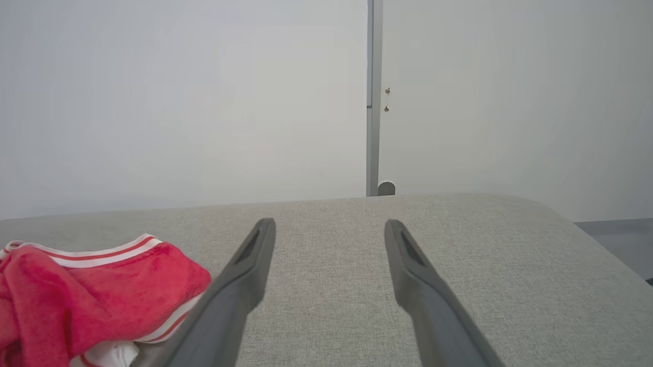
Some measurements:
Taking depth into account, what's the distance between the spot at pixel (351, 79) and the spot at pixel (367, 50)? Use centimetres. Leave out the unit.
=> 5.8
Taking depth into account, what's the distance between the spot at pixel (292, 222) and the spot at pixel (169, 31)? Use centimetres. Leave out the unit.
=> 41.0
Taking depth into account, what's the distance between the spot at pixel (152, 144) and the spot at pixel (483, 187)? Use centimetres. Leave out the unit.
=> 78.8
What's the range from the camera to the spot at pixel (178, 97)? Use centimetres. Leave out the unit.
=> 53.2
